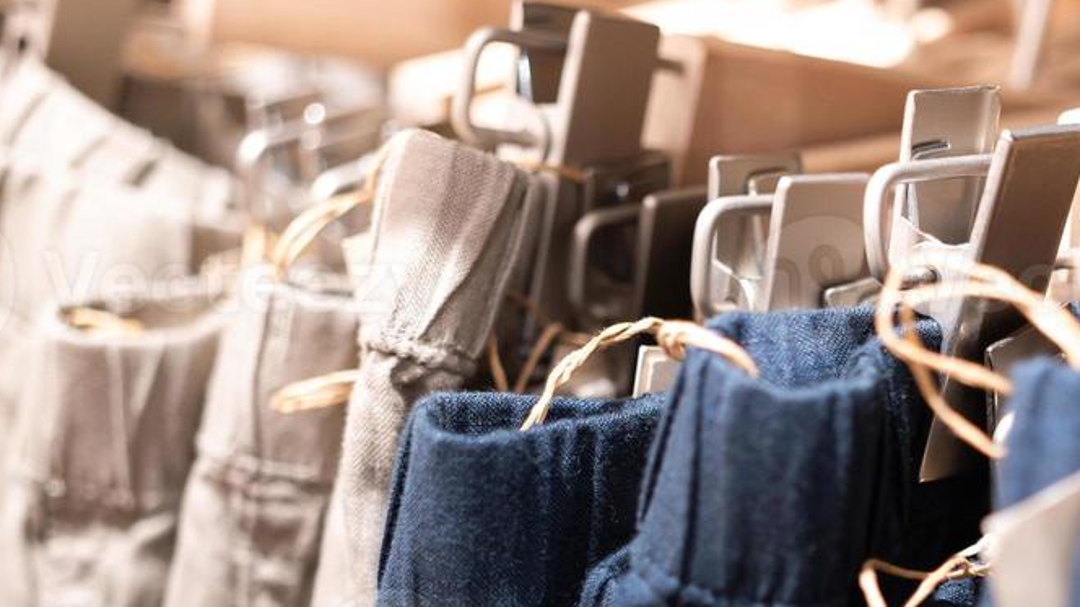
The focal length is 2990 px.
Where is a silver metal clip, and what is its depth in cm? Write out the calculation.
Location: (968, 222)
Edge pixels: (934, 475), (986, 88)
Span in the image = √((986 − 934)² + (475 − 88)²) = 390 px
Real span ≈ 6.0 cm
Distance from the camera = focal length × real span ÷ span in the image = 2990 × 6.0 ÷ 390 = 46.0 cm
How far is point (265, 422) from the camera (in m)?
0.52
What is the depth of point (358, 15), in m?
0.67
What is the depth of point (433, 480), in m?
0.45
